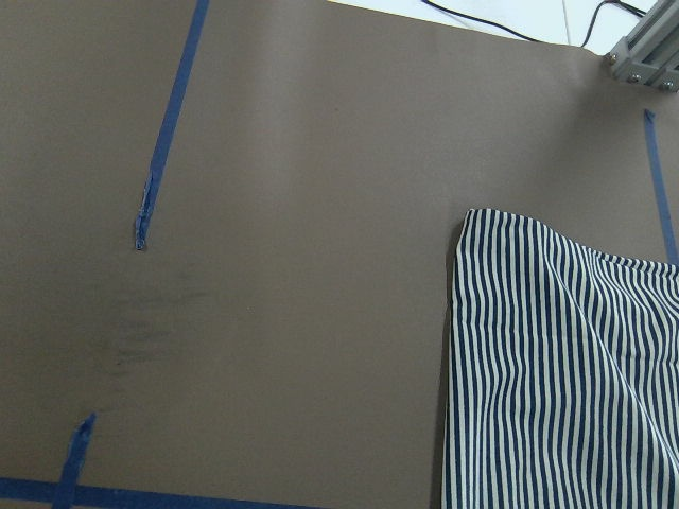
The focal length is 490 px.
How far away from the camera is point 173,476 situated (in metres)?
0.277

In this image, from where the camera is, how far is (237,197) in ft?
1.139

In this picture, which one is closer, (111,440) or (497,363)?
(111,440)

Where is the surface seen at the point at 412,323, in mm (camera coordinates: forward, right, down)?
(334, 49, 45)

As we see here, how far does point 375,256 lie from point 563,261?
0.142 m

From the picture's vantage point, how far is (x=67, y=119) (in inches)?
13.76

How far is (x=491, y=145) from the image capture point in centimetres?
40.2

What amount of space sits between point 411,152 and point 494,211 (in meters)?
0.079

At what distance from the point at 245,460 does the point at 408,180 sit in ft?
0.739

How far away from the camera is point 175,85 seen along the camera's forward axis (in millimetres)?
374

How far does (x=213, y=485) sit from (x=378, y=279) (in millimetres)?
162

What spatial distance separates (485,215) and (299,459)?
0.711ft

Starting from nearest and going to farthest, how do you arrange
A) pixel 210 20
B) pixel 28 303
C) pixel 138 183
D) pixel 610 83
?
pixel 28 303
pixel 138 183
pixel 210 20
pixel 610 83

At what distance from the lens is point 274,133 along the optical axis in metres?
0.373

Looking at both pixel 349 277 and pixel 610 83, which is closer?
pixel 349 277

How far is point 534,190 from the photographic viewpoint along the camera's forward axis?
0.392 metres

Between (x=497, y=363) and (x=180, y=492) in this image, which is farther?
(x=497, y=363)

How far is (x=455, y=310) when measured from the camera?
342 millimetres

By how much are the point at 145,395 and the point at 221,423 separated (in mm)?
47

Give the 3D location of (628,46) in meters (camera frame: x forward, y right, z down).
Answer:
(0.433, 0.254, -0.186)

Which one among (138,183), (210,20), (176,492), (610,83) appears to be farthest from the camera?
(610,83)

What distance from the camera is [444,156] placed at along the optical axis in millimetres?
390

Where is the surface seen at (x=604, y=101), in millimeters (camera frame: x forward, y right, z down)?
(439, 236, -139)
